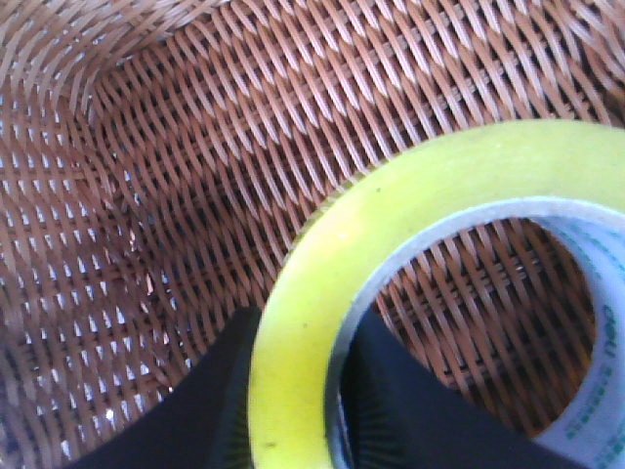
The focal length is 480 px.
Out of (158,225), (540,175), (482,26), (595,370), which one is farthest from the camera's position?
(158,225)

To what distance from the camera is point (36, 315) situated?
0.521 ft

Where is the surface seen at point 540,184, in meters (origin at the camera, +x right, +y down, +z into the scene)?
(0.040, -0.005, 0.085)

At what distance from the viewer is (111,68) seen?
0.675 feet

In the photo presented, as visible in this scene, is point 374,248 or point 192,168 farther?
point 192,168

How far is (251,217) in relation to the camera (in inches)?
7.19

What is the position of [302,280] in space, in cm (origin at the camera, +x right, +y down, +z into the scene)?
(-0.2, 1.2, 8.7)

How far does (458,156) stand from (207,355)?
5.7cm

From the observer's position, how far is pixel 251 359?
0.09 metres

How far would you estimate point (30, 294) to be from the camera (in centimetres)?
16.0

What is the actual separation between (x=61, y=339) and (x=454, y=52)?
167mm

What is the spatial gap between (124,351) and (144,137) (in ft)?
0.28

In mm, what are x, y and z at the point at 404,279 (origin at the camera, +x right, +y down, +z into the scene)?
(32, 23, 167)

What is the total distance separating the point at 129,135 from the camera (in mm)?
201

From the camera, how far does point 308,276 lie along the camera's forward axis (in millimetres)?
87

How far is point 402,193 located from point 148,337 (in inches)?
5.38

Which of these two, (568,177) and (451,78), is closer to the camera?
(568,177)

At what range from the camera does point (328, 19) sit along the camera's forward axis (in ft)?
0.60

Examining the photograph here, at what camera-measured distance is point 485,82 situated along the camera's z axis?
16.6 centimetres

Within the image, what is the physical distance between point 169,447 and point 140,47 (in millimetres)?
181

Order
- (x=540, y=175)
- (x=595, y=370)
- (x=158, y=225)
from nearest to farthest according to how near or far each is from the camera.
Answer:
(x=540, y=175), (x=595, y=370), (x=158, y=225)

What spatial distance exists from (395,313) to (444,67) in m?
0.09
